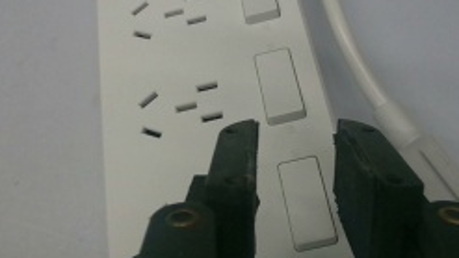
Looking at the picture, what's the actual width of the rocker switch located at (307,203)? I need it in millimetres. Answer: 13 millimetres
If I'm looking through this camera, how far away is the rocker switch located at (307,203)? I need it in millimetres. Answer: 131 millimetres
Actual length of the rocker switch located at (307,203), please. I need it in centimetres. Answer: 3 centimetres
